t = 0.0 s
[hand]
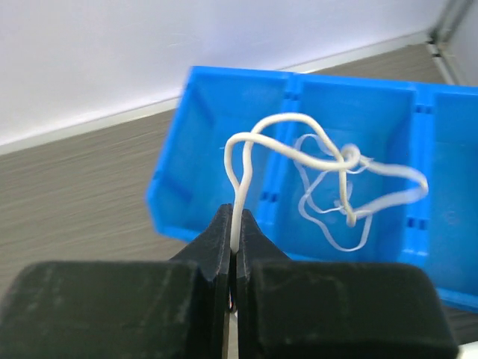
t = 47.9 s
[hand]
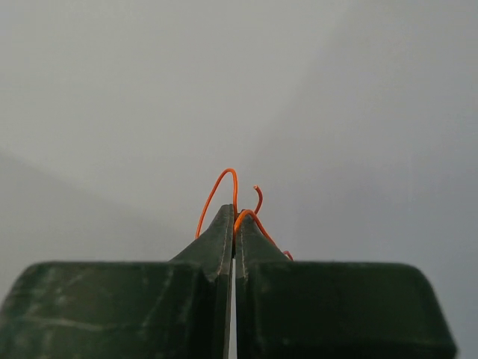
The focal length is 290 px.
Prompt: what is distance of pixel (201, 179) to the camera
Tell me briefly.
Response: The camera is separated from pixel (201, 179) by 40.8 cm.

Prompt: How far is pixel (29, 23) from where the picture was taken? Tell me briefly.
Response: Pixel (29, 23) lies at roughly 36.1 cm from the camera.

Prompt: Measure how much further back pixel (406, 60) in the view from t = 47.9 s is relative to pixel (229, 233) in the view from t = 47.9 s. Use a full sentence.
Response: The range offset of pixel (406, 60) in the view from t = 47.9 s beyond pixel (229, 233) in the view from t = 47.9 s is 20.5 cm.

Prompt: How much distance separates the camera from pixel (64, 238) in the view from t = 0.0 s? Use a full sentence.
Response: The depth at pixel (64, 238) in the view from t = 0.0 s is 48.6 cm.

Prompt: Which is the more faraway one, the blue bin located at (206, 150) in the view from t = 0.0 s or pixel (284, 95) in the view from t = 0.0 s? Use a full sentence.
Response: Of the pair the blue bin located at (206, 150) in the view from t = 0.0 s and pixel (284, 95) in the view from t = 0.0 s, the one farther out is the blue bin located at (206, 150) in the view from t = 0.0 s.

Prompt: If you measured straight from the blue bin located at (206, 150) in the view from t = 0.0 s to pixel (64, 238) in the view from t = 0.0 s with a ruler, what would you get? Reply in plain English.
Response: Straight-line distance, the blue bin located at (206, 150) in the view from t = 0.0 s to pixel (64, 238) in the view from t = 0.0 s: 28.0 cm.

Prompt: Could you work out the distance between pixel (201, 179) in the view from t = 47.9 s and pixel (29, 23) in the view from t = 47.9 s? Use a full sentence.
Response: The actual distance between pixel (201, 179) in the view from t = 47.9 s and pixel (29, 23) in the view from t = 47.9 s is close to 28.8 cm.

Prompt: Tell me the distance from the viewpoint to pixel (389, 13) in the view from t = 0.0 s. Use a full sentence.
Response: The estimated depth of pixel (389, 13) in the view from t = 0.0 s from the camera is 47.0 cm.

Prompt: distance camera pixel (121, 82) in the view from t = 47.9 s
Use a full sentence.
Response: The camera sees pixel (121, 82) in the view from t = 47.9 s at a depth of 37.4 cm.

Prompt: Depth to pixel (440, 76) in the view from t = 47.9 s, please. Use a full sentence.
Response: The distance from the camera to pixel (440, 76) in the view from t = 47.9 s is 31.1 cm.

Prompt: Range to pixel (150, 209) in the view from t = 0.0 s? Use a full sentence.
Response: Judging by eye, pixel (150, 209) in the view from t = 0.0 s is 36.8 cm from the camera.

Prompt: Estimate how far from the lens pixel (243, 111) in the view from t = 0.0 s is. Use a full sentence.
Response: Measured from the camera, pixel (243, 111) in the view from t = 0.0 s is 46.6 cm away.

